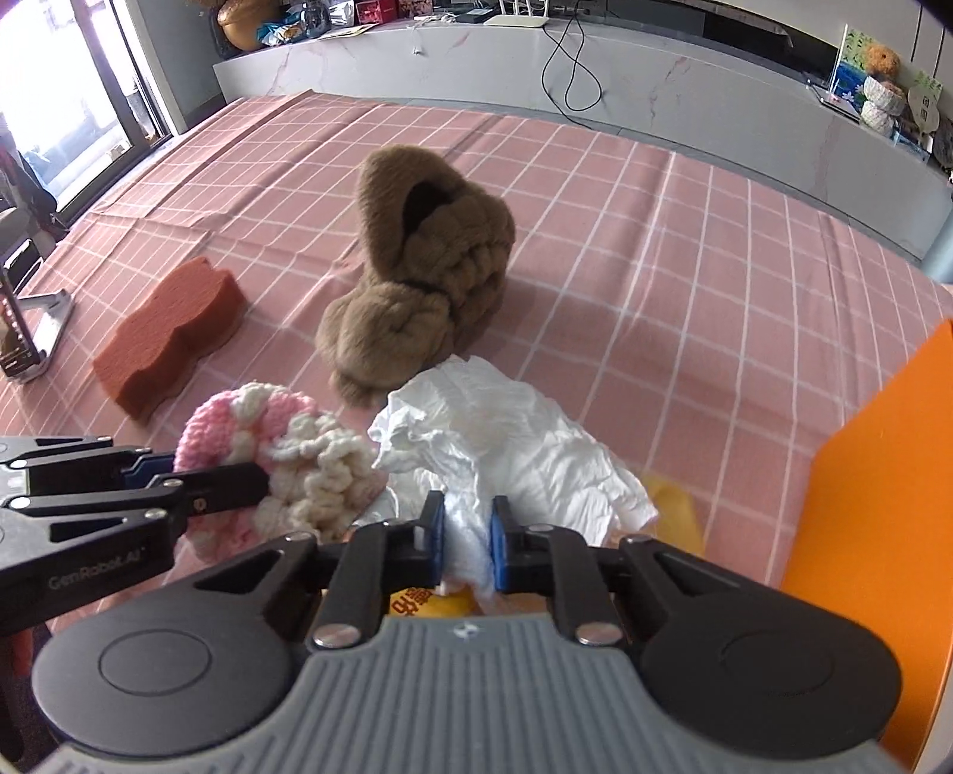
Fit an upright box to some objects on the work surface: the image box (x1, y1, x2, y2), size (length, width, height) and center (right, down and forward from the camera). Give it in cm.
- brown plush toy: [316, 145, 515, 406]; [11.2, 5.4, 10.2]; [-2.8, -4.9, 20.1] cm

